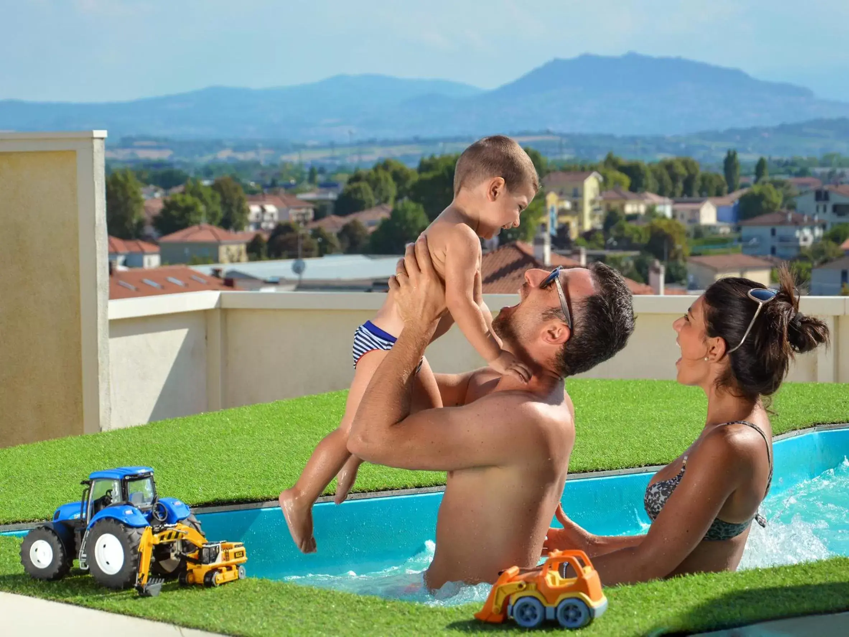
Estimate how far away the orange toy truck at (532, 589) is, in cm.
255.9
